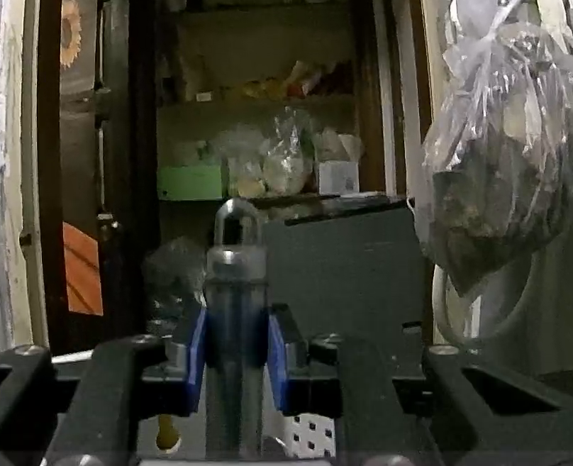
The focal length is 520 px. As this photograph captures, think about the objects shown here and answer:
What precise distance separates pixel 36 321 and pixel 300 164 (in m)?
1.370

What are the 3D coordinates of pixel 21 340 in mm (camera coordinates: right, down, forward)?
(-461, 198, 832)

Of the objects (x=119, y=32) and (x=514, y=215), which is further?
(x=119, y=32)

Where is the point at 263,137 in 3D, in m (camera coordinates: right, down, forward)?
(-0.089, -0.374, 2.056)

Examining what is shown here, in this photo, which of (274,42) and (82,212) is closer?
(82,212)

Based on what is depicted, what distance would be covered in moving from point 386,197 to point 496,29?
70.5 centimetres

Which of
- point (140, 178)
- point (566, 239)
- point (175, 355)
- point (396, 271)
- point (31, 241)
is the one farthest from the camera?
point (140, 178)

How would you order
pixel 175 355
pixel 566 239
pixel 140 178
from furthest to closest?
pixel 140 178, pixel 566 239, pixel 175 355

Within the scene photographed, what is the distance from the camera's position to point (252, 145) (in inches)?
81.01

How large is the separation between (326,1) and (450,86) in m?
1.625

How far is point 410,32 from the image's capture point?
1653 mm

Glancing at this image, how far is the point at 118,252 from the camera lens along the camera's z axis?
1595mm

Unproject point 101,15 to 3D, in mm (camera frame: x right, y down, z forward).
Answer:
(-596, -705, 1530)

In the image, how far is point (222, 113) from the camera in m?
2.046

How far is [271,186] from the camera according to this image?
2058 millimetres

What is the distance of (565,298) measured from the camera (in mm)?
670

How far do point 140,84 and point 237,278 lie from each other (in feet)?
5.780

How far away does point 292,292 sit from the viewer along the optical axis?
1.192 m

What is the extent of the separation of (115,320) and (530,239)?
1.400 m

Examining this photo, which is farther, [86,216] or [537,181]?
[86,216]

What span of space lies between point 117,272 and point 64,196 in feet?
0.977

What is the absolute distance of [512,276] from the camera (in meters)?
0.742

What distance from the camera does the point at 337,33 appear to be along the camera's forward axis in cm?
201.3
